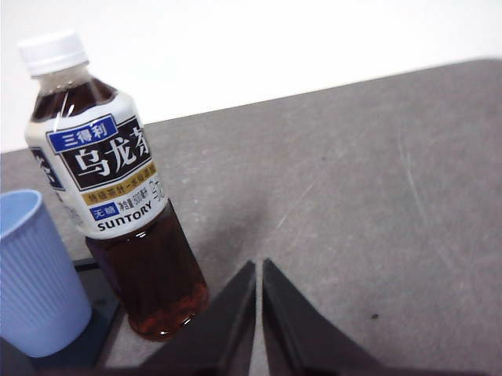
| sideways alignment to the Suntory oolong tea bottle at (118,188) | Left by 3 inches |
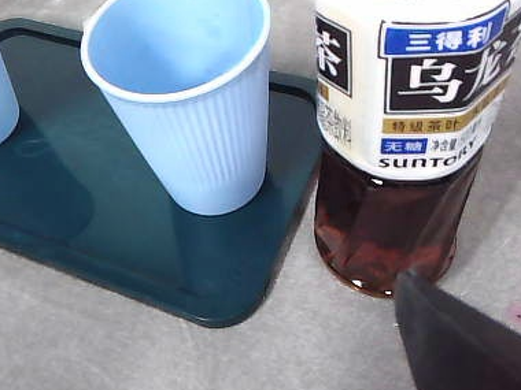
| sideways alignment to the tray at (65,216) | Left by 3 inches |
